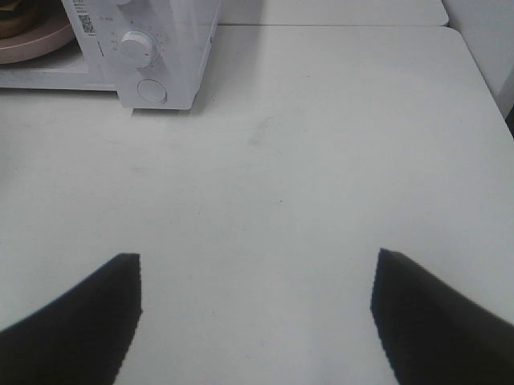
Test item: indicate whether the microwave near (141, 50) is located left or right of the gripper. Left.
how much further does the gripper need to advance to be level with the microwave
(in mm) 366 mm.
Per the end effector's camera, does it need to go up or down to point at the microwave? Up.
